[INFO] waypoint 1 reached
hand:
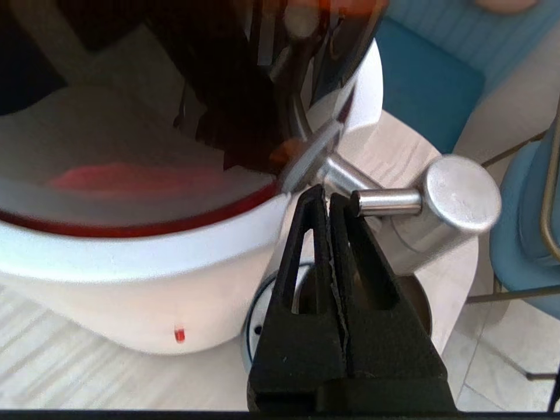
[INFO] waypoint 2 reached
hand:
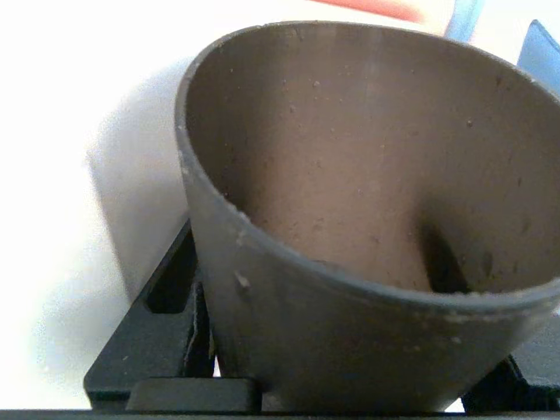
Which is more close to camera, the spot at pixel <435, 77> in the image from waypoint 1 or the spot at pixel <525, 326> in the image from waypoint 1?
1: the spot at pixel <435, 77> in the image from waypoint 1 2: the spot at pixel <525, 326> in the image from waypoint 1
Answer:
1: the spot at pixel <435, 77> in the image from waypoint 1
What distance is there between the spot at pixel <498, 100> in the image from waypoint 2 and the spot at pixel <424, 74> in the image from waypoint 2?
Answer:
0.8 inches.
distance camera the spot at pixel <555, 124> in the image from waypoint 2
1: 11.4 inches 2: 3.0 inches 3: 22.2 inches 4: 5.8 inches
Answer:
2: 3.0 inches
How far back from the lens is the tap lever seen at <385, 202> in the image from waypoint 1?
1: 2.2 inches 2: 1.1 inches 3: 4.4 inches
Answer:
3: 4.4 inches
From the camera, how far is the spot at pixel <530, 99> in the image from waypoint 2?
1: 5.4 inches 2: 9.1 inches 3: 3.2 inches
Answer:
3: 3.2 inches
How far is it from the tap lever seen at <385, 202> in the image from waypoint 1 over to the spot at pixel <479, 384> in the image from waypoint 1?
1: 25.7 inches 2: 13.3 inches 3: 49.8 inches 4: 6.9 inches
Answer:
3: 49.8 inches
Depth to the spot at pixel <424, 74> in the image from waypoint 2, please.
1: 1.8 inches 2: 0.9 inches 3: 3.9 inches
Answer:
3: 3.9 inches
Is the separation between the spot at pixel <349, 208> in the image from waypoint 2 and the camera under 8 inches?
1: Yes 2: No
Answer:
1: Yes
